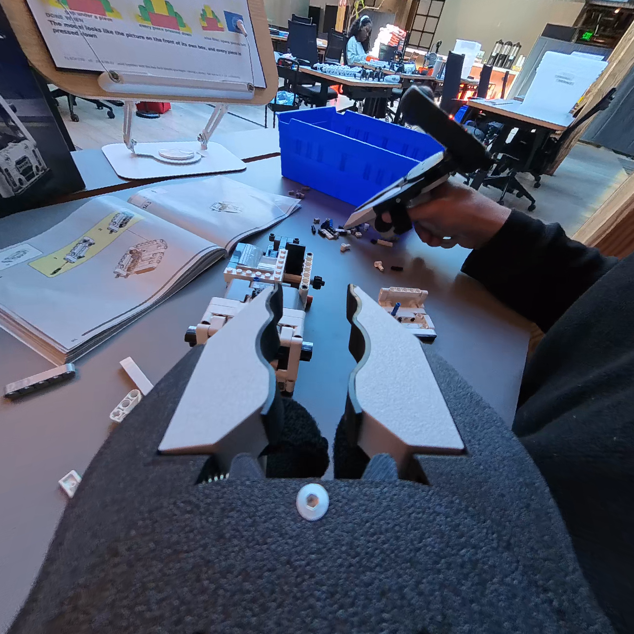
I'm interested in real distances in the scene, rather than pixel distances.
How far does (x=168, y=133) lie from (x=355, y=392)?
3.63 m

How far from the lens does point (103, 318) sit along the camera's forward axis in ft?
0.78

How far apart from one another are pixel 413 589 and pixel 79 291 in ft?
1.09

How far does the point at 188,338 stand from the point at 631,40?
5.72 metres

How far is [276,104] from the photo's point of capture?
8.524 ft

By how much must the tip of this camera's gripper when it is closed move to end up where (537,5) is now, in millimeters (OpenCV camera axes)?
(3936, -5541, 4591)

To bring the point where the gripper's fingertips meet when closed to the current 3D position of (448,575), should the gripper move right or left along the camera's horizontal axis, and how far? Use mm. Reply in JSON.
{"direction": "right", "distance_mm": 20}

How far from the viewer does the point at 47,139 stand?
0.33m

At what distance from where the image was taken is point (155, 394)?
0.07 m

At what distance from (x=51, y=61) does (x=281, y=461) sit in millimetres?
493

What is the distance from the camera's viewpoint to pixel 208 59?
0.40 meters

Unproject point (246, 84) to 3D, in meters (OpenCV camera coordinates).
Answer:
(-0.112, -0.368, 0.421)

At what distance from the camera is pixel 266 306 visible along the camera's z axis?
11.5cm

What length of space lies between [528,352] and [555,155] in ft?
9.85

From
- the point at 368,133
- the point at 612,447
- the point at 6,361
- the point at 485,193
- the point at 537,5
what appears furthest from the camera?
the point at 537,5

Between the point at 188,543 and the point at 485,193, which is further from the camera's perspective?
the point at 485,193

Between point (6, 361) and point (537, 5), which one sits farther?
point (537, 5)

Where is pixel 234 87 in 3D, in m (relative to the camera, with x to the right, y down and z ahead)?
(-0.128, -0.356, 0.413)

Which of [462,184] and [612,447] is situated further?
[462,184]

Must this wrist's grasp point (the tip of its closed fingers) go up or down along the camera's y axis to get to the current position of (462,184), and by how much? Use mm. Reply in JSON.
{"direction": "up", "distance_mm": 157}

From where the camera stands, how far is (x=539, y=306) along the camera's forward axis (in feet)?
1.11

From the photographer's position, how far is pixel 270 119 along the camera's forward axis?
3.10m

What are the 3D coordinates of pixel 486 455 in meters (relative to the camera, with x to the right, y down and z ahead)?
(0.039, 0.032, 0.061)

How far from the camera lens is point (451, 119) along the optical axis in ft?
0.97

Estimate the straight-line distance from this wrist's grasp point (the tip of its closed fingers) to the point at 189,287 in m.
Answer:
0.20

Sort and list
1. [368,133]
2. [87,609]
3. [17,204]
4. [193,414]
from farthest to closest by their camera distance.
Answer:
[368,133], [17,204], [193,414], [87,609]

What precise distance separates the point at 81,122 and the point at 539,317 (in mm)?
3898
